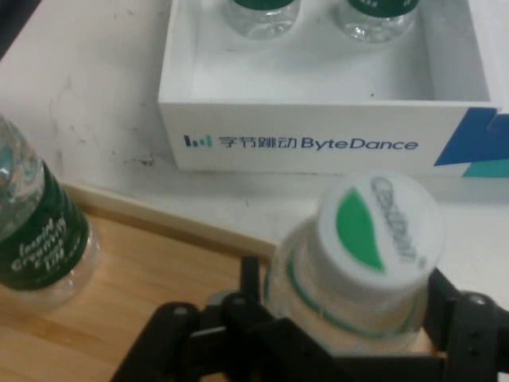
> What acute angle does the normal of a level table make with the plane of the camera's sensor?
about 63°
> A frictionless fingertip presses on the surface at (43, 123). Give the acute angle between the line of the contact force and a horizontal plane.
about 90°
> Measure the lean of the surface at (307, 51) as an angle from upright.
about 89°
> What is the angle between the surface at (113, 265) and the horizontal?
about 1°
